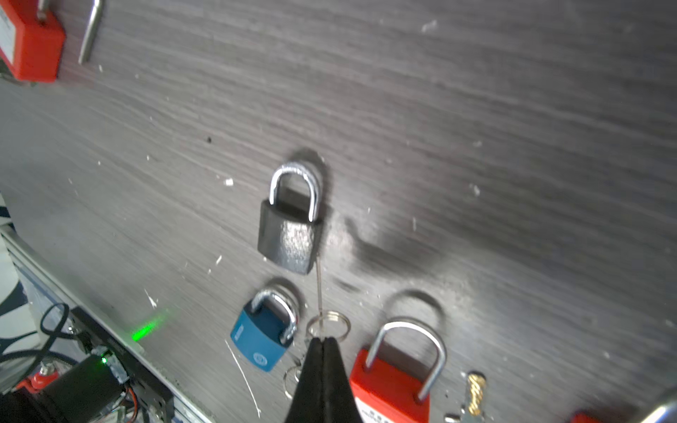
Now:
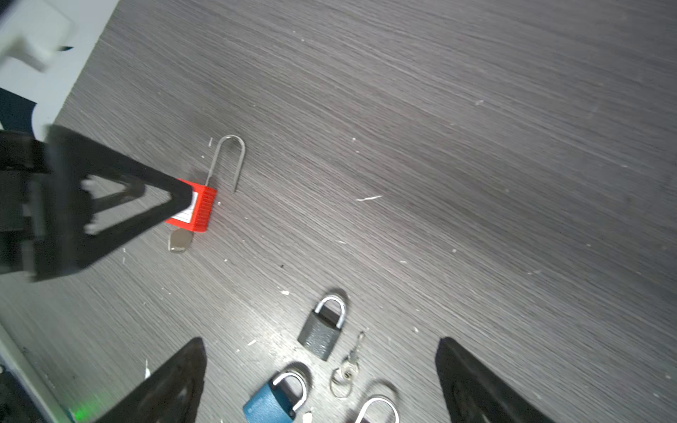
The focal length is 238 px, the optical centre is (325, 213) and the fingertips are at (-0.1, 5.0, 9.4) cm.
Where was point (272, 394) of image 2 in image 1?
[251, 321]
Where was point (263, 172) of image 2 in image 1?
out of view
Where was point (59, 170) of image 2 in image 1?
out of view
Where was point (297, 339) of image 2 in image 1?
[258, 250]
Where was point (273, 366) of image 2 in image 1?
[251, 284]
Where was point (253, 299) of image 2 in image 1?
[198, 203]
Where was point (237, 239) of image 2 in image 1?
[143, 119]
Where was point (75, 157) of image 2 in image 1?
out of view
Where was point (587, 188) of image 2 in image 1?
out of view
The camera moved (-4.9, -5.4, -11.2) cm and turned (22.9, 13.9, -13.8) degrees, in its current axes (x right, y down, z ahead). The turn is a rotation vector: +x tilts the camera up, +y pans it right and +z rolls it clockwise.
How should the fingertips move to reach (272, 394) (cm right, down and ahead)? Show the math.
Same point in image 1: (251, 321)
Lens distortion: small
Corrected for the turn = (251, 321) rotated by (-22.9, -13.9, 13.8) degrees = (85, 459)
Shift in x = 85 − 272 = -187 px
Pixels from centre = 85 − 325 = -240 px
Depth = (focal length × move right − pixels from centre × move ahead) / shift = (238 × (-4.9) − (-240) × (-11.2)) / (-187) = (-1166.2 − 2688) / (-187) = -3854.2 / (-187) = 20.6 cm
Right of the camera ≈ -4.5 cm
Down from the camera ≈ 14.7 cm
From the fingertips = (right, down, depth) − fingertips = (-4.5, 14.7, 20.6) − (-0.1, 5.0, 9.4) = (-4.4, 9.7, 11.2) cm
Between the fingers? no
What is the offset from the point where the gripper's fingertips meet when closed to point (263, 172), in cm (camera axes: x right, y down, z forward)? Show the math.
Same point in image 1: out of view, so can't triangulate
Estimated depth ≈ 25.1 cm
Right of the camera ≈ -6.4 cm
Down from the camera ≈ -4.0 cm
From the fingertips = (right, down, depth) − fingertips = (-6.4, -4.0, 25.1) − (-0.1, 5.0, 9.4) = (-6.3, -9.0, 15.7) cm
Between the fingers? no
